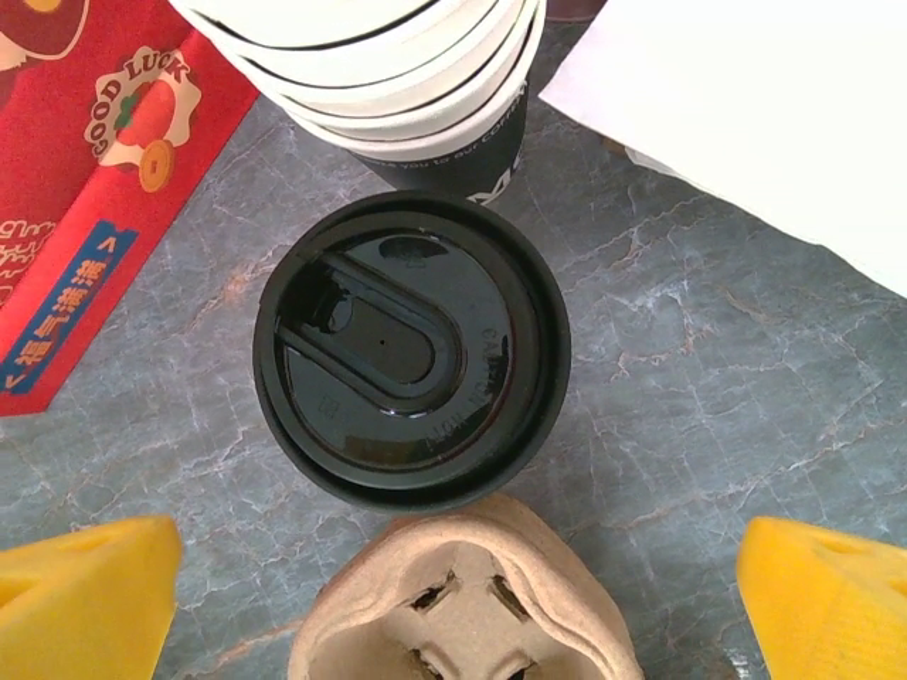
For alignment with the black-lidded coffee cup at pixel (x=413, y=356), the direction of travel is left.
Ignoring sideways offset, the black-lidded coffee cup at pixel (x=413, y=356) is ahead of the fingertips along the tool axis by 2 in.
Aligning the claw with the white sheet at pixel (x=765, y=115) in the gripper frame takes 4 in right and 2 in up.
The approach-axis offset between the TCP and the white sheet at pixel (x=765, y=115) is 5 in.
